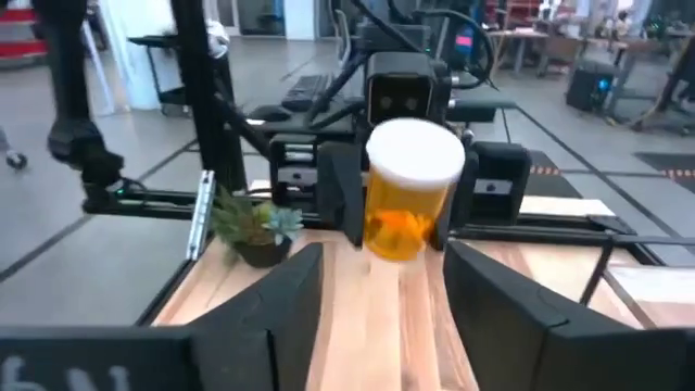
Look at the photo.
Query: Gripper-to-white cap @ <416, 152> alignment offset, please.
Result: 1.9 cm to the right and 1.7 cm up.
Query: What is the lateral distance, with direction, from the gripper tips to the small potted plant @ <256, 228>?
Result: 14.8 cm to the left.
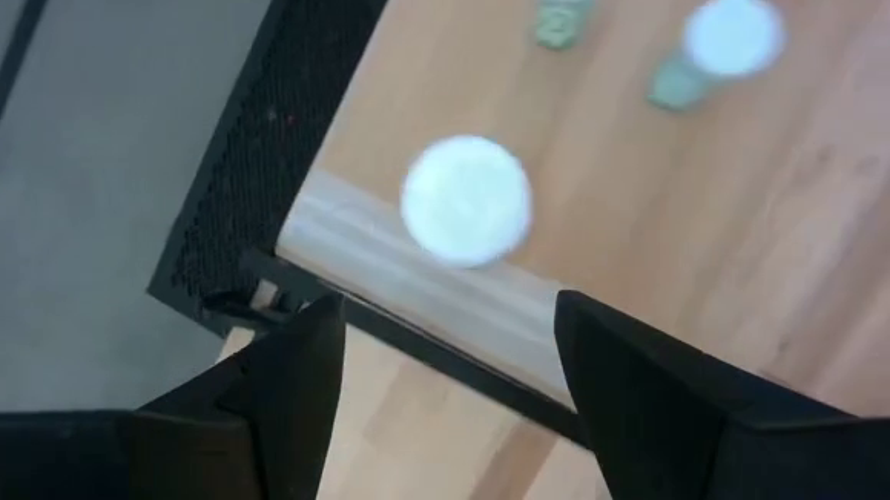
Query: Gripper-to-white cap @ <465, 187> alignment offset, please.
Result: 1.1 cm to the right and 1.0 cm up.
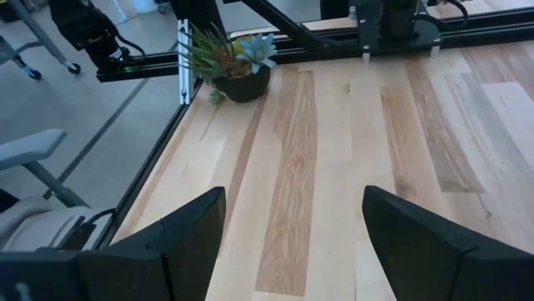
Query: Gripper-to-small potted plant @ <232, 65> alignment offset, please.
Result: 6.8 cm to the left and 3.5 cm up.
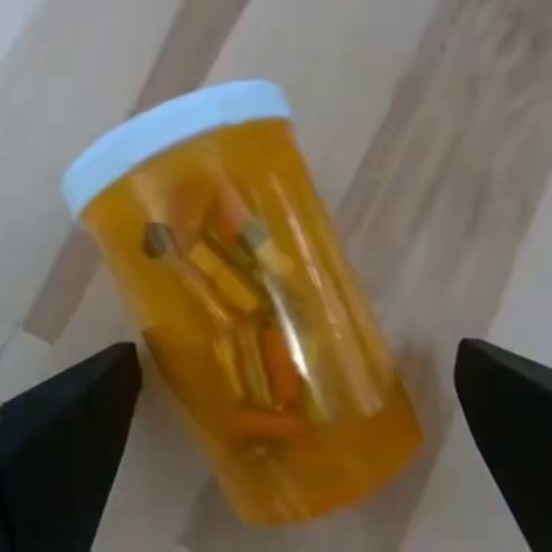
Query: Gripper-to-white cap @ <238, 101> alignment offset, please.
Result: 1.3 cm to the left and 5.4 cm up.
